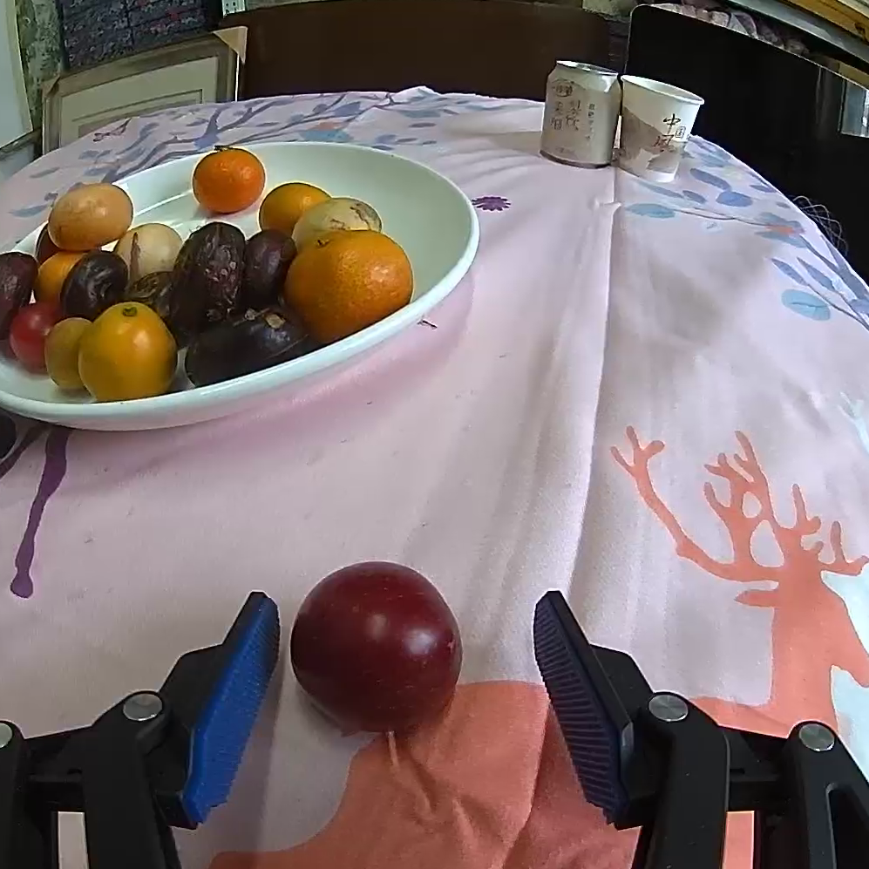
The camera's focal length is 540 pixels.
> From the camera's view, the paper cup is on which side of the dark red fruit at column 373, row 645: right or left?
Right
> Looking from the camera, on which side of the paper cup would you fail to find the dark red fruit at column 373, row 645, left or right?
Right
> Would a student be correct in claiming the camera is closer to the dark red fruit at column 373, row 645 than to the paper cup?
Yes
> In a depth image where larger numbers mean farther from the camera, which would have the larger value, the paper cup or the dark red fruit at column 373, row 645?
The paper cup
